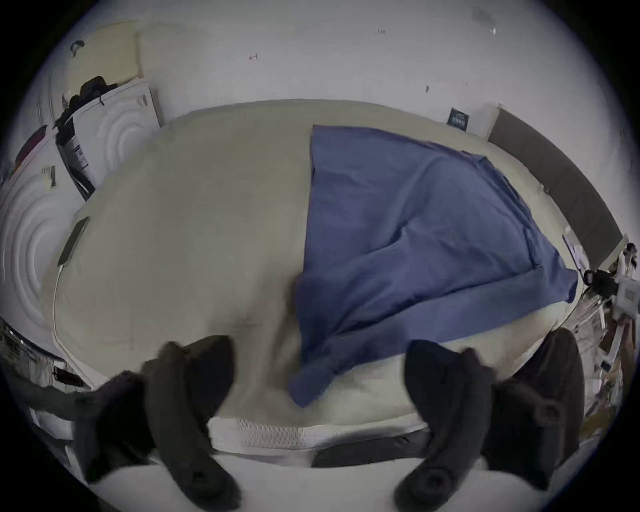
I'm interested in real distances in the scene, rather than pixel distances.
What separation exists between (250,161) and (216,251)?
200mm

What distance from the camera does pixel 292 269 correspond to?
18.6 cm

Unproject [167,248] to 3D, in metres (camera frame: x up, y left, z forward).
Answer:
(0.010, 0.191, 0.186)

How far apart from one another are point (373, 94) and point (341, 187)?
1.003 metres

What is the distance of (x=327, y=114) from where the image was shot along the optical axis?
1.693 ft

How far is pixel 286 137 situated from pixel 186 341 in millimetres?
423

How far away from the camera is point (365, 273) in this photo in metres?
0.184

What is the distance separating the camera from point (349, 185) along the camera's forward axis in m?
0.267

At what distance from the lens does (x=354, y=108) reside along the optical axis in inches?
24.87

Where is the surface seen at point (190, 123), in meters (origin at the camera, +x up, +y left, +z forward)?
(0.541, 0.526, 0.521)

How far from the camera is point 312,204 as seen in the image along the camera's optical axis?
23.8cm

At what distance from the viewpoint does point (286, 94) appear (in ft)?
2.532

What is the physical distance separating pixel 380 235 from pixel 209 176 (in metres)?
0.293

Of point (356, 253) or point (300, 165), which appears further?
point (300, 165)

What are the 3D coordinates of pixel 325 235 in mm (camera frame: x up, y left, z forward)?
(24, -5, 212)

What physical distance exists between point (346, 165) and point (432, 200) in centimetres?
15.6

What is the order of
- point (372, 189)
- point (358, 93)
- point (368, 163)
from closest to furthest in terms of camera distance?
point (372, 189) < point (368, 163) < point (358, 93)

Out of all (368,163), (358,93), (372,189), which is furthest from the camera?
(358,93)

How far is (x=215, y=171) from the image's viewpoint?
0.921 feet

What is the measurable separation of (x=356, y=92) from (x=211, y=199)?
1.051m

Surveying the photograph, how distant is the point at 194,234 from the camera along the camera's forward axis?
200 mm

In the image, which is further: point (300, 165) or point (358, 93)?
point (358, 93)
